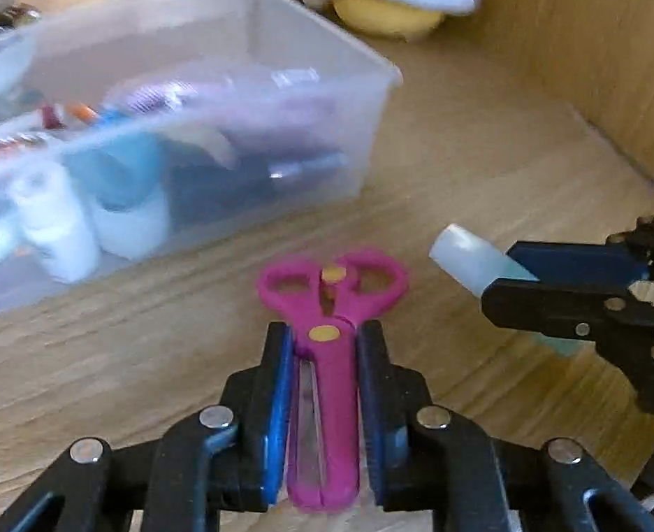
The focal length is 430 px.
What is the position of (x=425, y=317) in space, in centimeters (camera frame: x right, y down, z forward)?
(4.2, 2.2, 18.1)

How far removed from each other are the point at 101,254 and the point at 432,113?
23.8 centimetres

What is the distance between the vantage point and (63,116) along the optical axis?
0.229 metres

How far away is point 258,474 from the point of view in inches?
2.83

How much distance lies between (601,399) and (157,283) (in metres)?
0.205

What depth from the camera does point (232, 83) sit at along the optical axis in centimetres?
17.5

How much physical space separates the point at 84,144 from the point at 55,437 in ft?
0.349

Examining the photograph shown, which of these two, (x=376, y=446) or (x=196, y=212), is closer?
(x=376, y=446)

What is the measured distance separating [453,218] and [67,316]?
0.196 m

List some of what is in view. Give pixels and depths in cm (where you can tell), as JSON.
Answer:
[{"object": "clear plastic bin", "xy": [368, 111]}, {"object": "bottle", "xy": [467, 257], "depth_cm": 15.4}]

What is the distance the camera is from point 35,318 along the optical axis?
0.156 m

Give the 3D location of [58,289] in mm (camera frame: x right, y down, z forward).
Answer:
(-119, 13, 164)

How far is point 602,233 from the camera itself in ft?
0.757

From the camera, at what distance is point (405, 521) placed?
127 mm

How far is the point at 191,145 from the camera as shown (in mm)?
148

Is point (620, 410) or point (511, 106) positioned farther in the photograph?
point (511, 106)

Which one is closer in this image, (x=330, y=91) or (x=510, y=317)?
(x=510, y=317)

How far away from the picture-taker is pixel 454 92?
0.318 m
